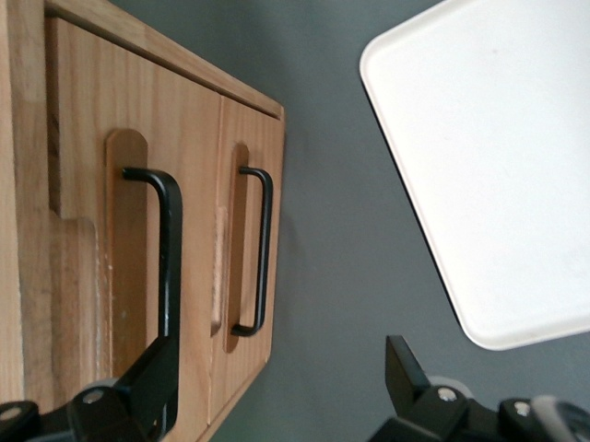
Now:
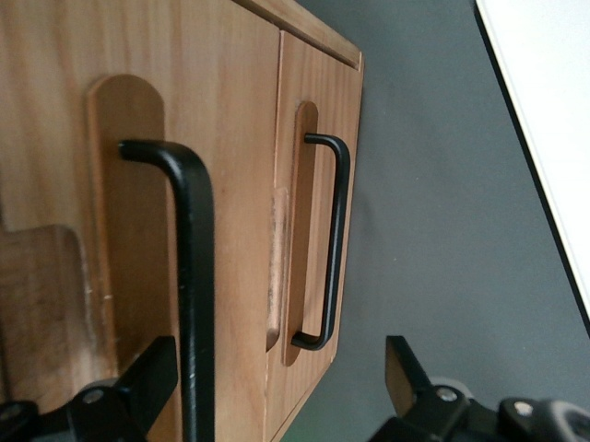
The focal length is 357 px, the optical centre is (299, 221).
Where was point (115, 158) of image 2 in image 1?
[120, 178]
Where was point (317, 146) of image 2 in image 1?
[248, 176]
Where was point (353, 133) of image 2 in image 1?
[278, 168]
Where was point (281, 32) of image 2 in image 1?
[221, 97]
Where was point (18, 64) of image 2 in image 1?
[75, 125]
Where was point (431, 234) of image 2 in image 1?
[341, 246]
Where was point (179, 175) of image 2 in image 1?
[163, 188]
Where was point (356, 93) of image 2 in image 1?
[279, 137]
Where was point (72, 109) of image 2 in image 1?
[98, 148]
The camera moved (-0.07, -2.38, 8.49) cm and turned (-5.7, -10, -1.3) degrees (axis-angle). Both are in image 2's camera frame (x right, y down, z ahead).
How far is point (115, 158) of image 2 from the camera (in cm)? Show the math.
In image 1: (120, 178)
Lens distortion: small
With the camera's turn undone = (120, 178) rotated by (5.7, 10, 1.3) degrees = (191, 142)
Shift in x = 191 - 115 = 76 px
Pixels from centre = 191 - 299 = -108 px
Depth = (focal length × move right - pixels from centre × move ahead) / shift = (357 × (-0.07) - (-108) × 8.49) / 76 = (-24.99 - (-916.92)) / 76 = 891.93 / 76 = 11.7 cm
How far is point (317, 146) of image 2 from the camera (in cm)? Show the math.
In image 1: (248, 176)
Lens distortion: small
With the camera's turn undone = (248, 176) rotated by (5.7, 10, 1.3) degrees = (312, 139)
Shift in y = 139 - 146 = -7 px, too small to triangulate
Depth ≈ 27.4 cm
